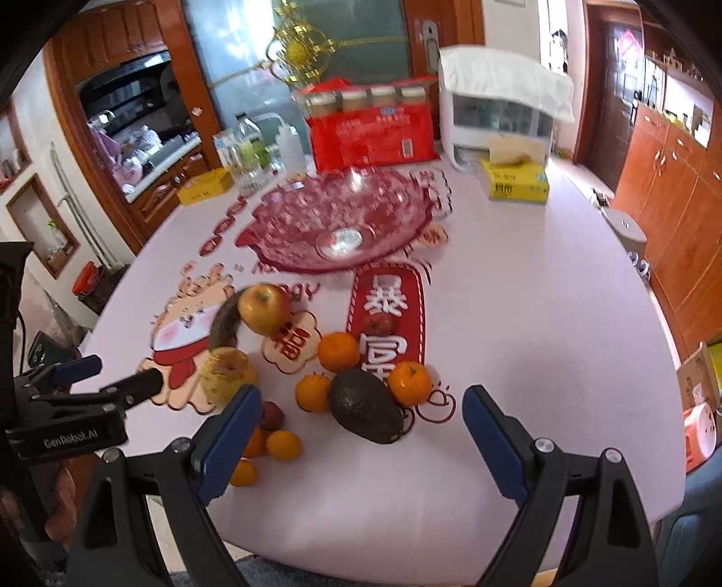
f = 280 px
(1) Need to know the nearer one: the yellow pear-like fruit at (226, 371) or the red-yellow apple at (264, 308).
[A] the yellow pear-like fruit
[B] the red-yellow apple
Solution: A
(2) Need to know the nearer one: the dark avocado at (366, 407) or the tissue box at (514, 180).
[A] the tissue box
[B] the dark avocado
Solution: B
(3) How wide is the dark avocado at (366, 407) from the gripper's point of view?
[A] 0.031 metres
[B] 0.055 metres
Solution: B
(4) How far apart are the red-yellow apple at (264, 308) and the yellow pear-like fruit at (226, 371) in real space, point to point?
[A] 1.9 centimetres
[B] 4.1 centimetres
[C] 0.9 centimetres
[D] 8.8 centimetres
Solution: D
